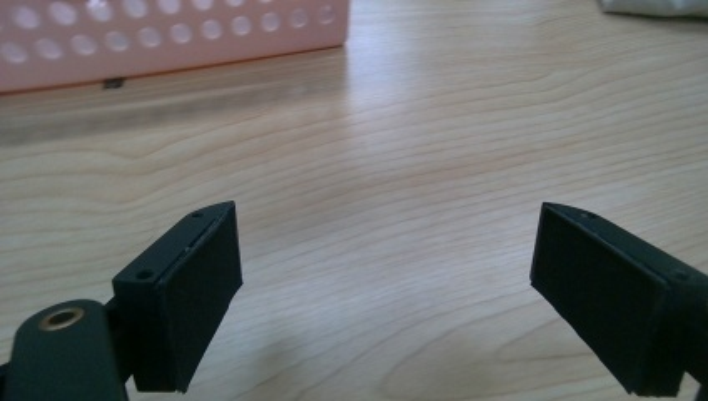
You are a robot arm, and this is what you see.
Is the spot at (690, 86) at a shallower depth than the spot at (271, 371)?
no

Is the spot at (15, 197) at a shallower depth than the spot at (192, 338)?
no

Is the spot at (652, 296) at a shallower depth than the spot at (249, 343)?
yes

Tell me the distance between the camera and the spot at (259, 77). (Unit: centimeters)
19.8 cm

